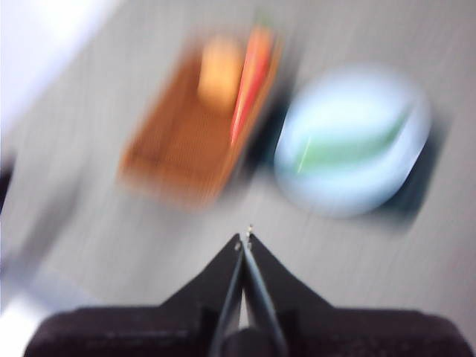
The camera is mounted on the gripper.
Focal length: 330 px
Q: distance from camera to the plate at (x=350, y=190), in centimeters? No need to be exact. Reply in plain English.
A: The range from the camera to the plate at (x=350, y=190) is 48 cm.
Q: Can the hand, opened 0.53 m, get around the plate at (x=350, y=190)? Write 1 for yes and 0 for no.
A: 1
